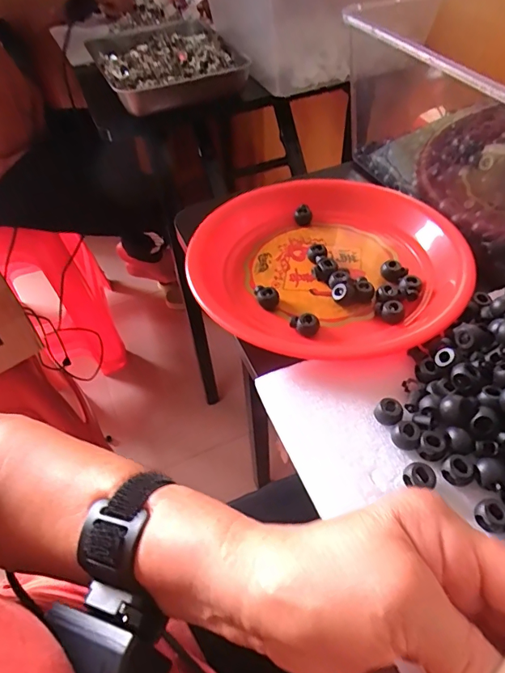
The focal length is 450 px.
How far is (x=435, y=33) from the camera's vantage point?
67.6 centimetres

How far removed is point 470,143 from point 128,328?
117.4cm

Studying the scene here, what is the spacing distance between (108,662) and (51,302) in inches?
57.41

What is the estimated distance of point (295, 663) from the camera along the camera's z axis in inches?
7.34

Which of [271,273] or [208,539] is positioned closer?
[208,539]

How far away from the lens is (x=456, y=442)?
0.273 m

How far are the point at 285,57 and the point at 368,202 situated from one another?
1.145 feet

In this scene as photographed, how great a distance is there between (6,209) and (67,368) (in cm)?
42.8

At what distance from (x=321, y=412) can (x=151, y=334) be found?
1.194 meters

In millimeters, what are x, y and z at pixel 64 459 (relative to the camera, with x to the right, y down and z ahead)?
(-113, 74, 271)

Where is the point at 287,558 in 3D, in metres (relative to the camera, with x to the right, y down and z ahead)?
(0.014, 0.089, 0.182)

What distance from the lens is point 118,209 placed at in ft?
3.081

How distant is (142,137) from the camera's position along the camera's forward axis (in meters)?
0.713

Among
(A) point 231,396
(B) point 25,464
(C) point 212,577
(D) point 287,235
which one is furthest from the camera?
(A) point 231,396

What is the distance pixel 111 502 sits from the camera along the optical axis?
23.8cm

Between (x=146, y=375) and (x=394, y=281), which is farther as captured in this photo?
(x=146, y=375)

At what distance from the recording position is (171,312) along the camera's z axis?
1405 mm

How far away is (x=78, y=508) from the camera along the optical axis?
24.5 cm

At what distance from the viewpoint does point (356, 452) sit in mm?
281

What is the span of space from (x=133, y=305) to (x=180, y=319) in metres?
0.161

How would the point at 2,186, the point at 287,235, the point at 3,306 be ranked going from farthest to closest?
1. the point at 2,186
2. the point at 3,306
3. the point at 287,235

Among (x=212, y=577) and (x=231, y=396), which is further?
(x=231, y=396)

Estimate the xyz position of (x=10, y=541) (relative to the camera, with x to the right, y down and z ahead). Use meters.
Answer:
(-0.140, 0.119, 0.263)
